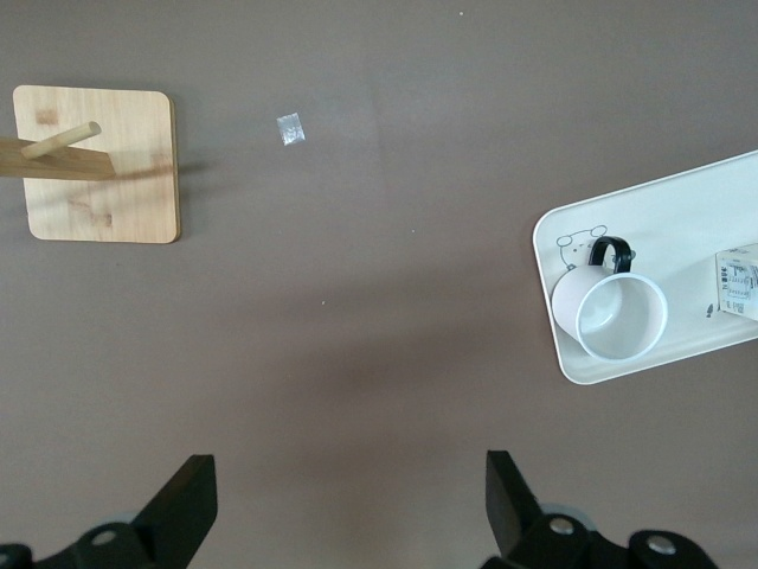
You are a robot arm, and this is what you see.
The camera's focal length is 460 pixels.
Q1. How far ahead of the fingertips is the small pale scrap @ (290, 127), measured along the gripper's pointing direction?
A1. 34.8 cm ahead.

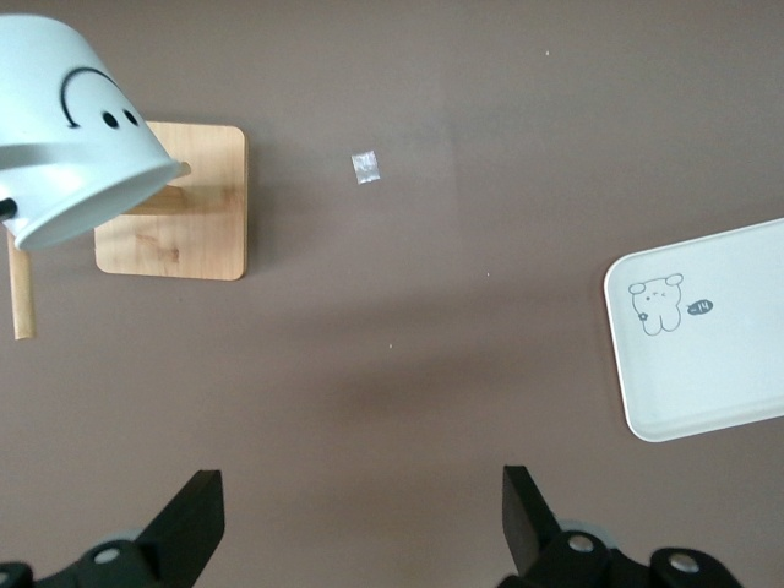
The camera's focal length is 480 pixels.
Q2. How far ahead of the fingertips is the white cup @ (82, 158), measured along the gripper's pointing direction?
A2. 7.3 cm ahead.

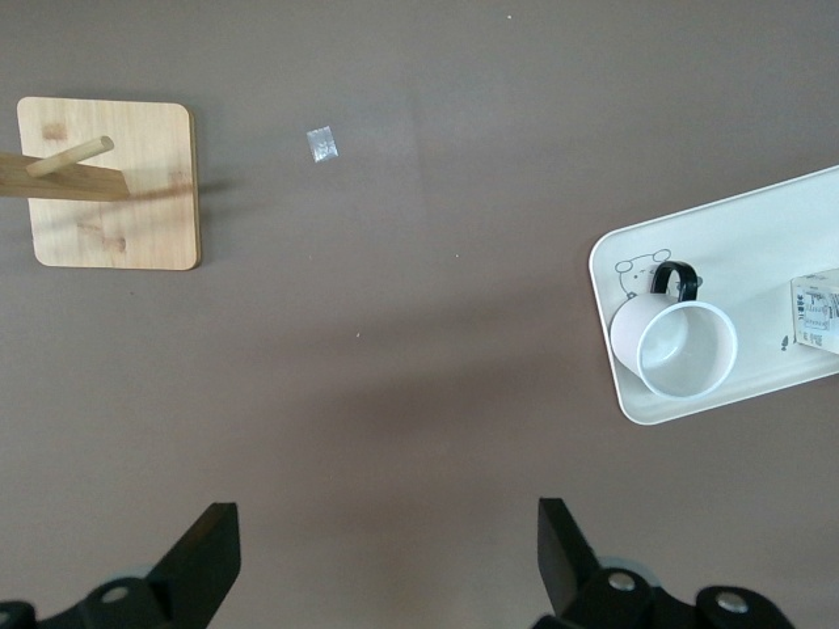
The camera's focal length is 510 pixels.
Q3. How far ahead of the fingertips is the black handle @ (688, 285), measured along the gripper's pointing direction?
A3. 30.1 cm ahead.

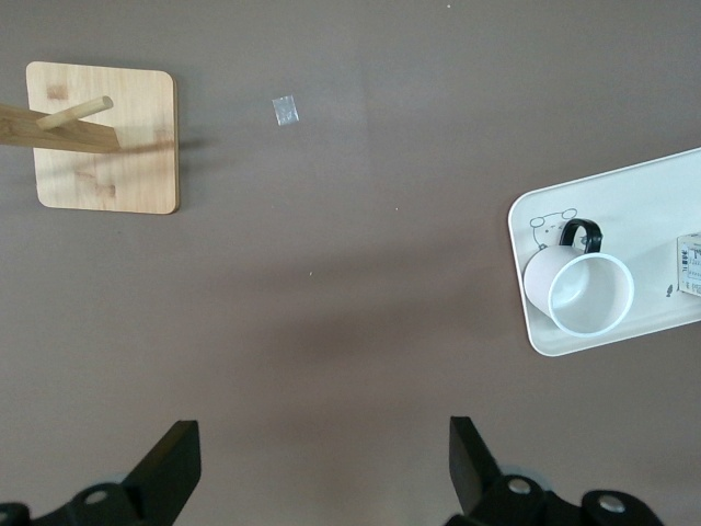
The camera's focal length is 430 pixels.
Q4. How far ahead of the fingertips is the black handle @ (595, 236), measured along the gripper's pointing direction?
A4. 29.6 cm ahead.

